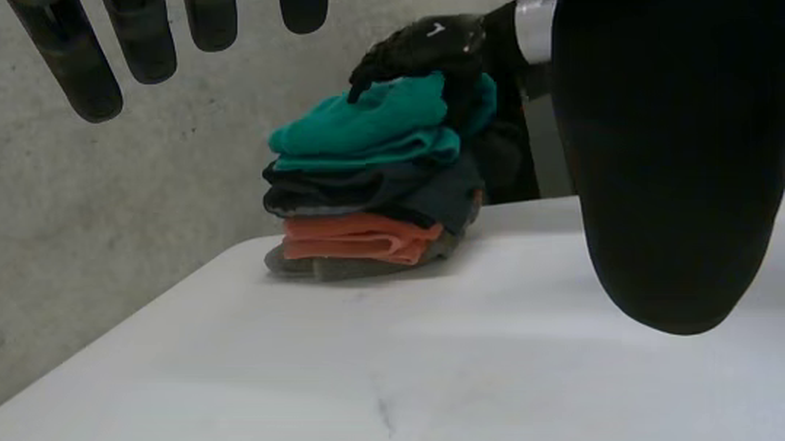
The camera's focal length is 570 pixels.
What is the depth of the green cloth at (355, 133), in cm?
63.2
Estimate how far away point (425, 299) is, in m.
0.564
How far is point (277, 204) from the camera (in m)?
0.668
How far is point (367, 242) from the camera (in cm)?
63.4
